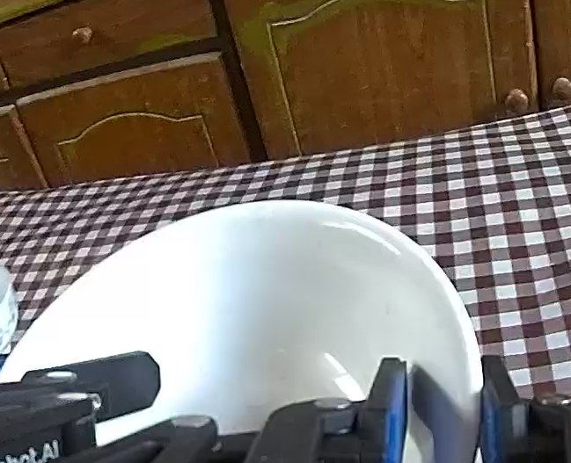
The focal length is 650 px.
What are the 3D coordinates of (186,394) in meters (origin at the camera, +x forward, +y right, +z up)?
(0.192, -0.031, -0.048)

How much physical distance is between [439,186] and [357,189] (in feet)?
0.271

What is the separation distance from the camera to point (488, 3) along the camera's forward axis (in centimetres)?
70.1

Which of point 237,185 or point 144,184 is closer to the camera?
point 237,185

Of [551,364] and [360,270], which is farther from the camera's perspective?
[551,364]

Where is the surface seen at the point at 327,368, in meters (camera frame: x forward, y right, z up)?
(0.177, 0.011, -0.038)

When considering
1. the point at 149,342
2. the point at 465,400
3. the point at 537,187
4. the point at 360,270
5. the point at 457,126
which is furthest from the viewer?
the point at 457,126

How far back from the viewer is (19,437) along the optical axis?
0.428 feet

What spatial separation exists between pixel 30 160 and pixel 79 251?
1.285 feet

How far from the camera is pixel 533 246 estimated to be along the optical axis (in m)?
0.510

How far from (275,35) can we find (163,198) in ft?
0.808

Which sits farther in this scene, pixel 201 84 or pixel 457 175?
pixel 201 84

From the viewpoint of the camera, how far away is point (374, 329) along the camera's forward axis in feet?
0.536

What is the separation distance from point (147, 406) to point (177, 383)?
13 millimetres

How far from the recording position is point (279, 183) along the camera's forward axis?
70.3 centimetres

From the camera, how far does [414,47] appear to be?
0.756 metres

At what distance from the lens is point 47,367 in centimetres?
18.6

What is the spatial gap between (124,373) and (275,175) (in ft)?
1.826

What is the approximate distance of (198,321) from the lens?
0.640ft

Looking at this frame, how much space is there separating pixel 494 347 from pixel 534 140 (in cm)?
29.2

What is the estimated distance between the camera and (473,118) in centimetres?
79.0

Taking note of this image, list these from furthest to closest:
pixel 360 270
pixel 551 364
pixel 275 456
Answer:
pixel 551 364, pixel 360 270, pixel 275 456

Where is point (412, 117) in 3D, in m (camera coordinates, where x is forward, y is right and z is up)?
(0.812, 0.159, 0.146)
